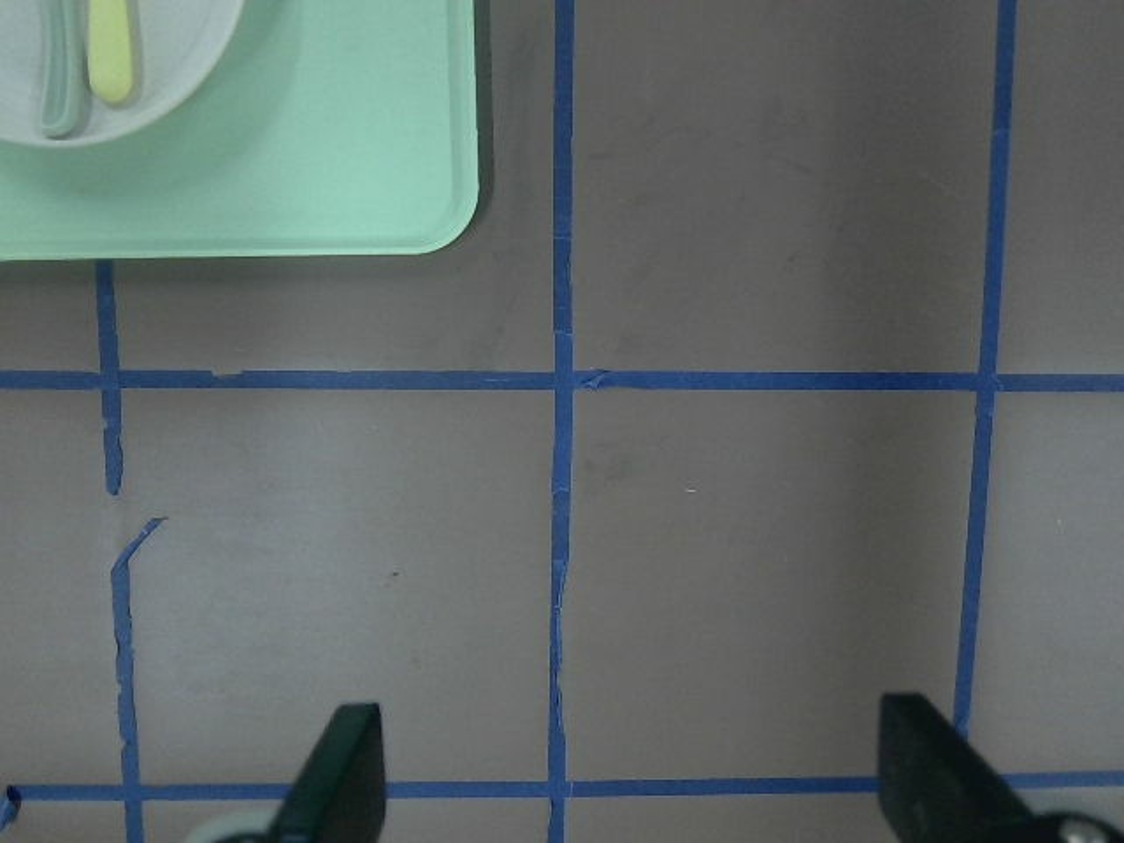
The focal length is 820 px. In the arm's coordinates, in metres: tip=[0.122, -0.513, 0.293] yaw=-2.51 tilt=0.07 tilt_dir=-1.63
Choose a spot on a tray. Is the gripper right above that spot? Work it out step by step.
Tray: at (325, 141)
Spot straight below the gripper: (569, 500)
Offset right in the image ≈ -0.123 m
Offset up in the image ≈ 0.194 m
Image right, in the arm's axes = (cos(yaw), sin(yaw)) = (cos(-2.51), sin(-2.51)) = (-0.807, -0.590)
Image up, in the arm's axes = (-sin(yaw), cos(yaw)) = (0.590, -0.807)
Move = offset right × image right + offset up × image up = -0.123 × (-0.807, -0.590) + 0.194 × (0.590, -0.807) = (0.214, -0.084) m
Goal = tip + move = (0.122, -0.513) + (0.214, -0.084) = (0.336, -0.597) m
Distance to move = √(0.214² + (-0.084)²) = 0.230 m
Lined up (within 0.02 m)? 0.230 ≥ 0.02, so no
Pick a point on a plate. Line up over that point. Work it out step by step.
Plate: at (185, 34)
Spot straight below the gripper: (569, 500)
Offset right in the image ≈ -0.191 m
Offset up in the image ≈ 0.247 m
Image right, in the arm's axes = (cos(yaw), sin(yaw)) = (cos(-2.51), sin(-2.51)) = (-0.807, -0.590)
Image up, in the arm's axes = (-sin(yaw), cos(yaw)) = (0.590, -0.807)
Move = offset right × image right + offset up × image up = -0.191 × (-0.807, -0.590) + 0.247 × (0.590, -0.807) = (0.300, -0.087) m
Goal = tip + move = (0.122, -0.513) + (0.300, -0.087) = (0.422, -0.600) m
Distance to move = √(0.300² + (-0.087)²) = 0.312 m
Lined up before the move (within 0.02 m)? 0.312 ≥ 0.02, so no
